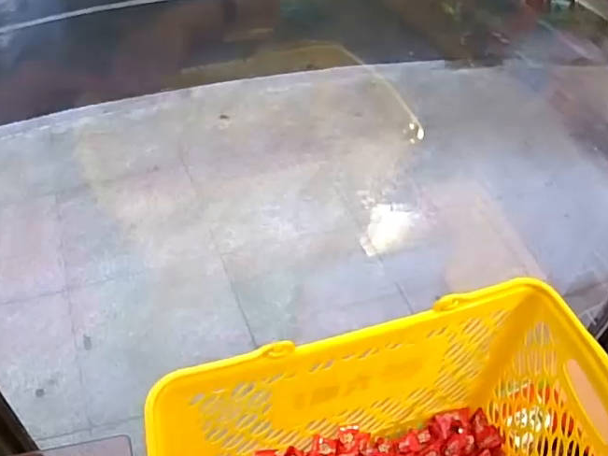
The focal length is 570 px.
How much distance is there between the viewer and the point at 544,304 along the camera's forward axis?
622 millimetres

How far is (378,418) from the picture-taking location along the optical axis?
701 millimetres

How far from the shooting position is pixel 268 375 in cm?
55.1

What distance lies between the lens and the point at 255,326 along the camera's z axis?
2.029 meters

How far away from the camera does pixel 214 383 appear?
1.725 feet

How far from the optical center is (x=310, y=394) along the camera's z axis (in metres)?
0.599

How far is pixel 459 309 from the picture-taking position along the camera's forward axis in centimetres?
60.4
